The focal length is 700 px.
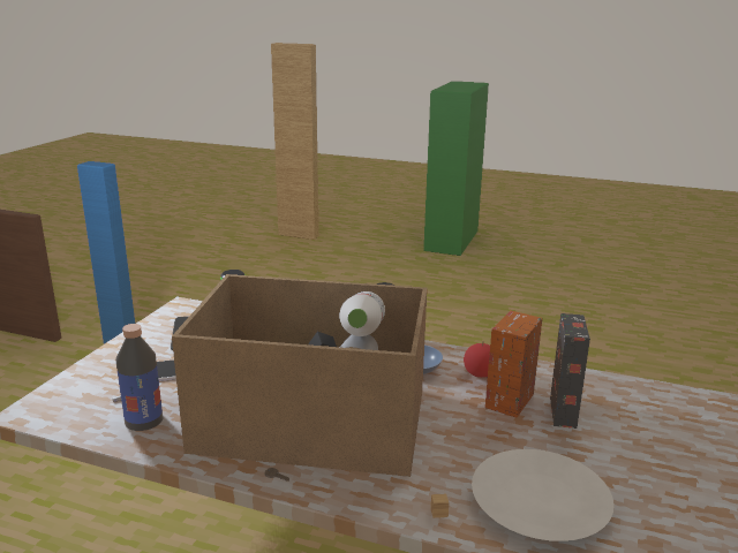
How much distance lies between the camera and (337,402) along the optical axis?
1.09 meters

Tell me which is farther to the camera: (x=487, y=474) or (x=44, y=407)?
(x=44, y=407)

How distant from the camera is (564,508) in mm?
1057

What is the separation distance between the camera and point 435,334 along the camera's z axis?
2.94m

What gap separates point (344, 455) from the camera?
113.0cm

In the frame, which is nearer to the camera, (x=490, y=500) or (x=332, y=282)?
(x=490, y=500)

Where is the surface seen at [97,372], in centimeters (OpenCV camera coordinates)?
(-54.8, 19.5, 141.7)

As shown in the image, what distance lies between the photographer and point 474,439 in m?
1.22

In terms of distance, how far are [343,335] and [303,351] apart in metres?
0.27

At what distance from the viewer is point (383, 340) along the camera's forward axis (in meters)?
1.33

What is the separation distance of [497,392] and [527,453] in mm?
153

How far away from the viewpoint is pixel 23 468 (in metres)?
2.10

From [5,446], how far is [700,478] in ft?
6.53

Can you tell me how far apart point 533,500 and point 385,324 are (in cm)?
41.2

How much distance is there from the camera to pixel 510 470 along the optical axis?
113.2 centimetres

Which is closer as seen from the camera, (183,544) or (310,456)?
(310,456)

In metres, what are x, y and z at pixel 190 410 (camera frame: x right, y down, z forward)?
(-0.289, 0.219, 1.140)
